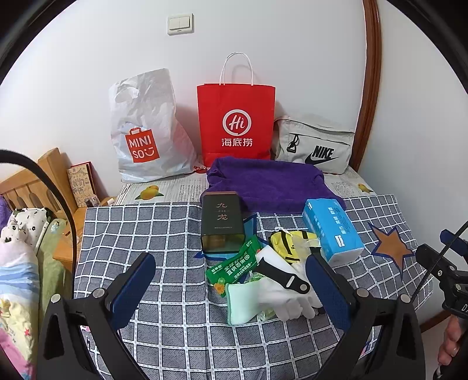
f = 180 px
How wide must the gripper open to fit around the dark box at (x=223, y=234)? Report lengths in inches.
Approx. 3.0 in.

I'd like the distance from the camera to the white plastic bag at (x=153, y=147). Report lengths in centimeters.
Approx. 43.6 cm.

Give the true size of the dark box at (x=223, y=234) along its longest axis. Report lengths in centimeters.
Approx. 12.9 cm.

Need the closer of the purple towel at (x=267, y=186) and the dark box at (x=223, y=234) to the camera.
The dark box.

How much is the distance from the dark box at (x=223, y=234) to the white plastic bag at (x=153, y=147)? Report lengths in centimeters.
Approx. 31.0 cm.

